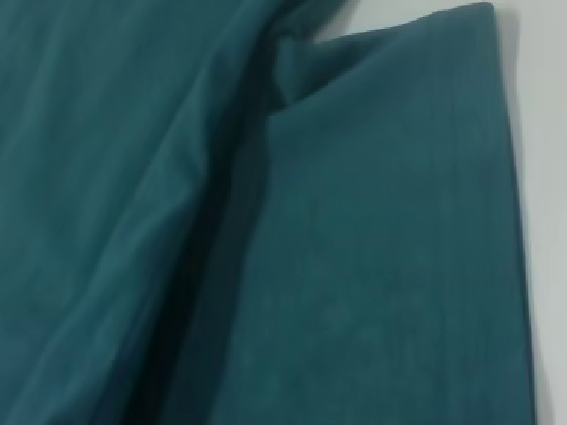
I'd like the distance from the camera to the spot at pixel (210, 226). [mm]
280 mm
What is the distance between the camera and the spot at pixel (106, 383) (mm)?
240 mm
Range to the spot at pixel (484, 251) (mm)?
247 mm
